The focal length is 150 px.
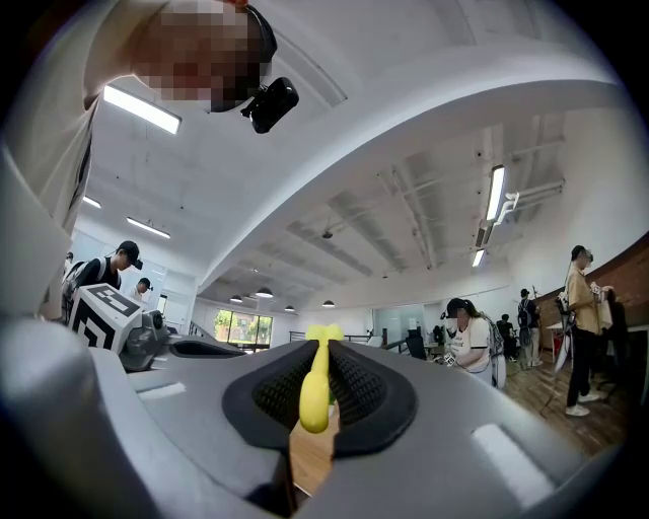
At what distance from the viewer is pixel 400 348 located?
2.61 meters

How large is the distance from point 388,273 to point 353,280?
5.458 ft

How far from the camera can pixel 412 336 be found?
2664mm

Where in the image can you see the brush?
(314, 381)

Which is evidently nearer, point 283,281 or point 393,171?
point 393,171

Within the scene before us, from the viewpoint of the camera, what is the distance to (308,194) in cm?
103.4

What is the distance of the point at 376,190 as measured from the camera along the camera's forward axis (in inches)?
99.71

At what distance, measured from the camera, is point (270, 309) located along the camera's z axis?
6882 mm

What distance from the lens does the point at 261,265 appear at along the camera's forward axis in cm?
543.8

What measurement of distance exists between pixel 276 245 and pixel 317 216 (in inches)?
71.68

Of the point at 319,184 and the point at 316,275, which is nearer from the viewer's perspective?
the point at 319,184

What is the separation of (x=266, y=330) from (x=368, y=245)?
6.01 metres

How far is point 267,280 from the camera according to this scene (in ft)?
21.75

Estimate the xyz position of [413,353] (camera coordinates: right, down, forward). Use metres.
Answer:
(1.729, 1.728, 2.433)

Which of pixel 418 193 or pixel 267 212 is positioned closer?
pixel 267 212

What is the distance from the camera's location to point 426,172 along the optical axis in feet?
6.43

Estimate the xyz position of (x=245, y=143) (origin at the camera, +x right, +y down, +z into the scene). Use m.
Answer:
(-1.122, -1.749, 1.756)

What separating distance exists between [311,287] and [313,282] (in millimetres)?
549
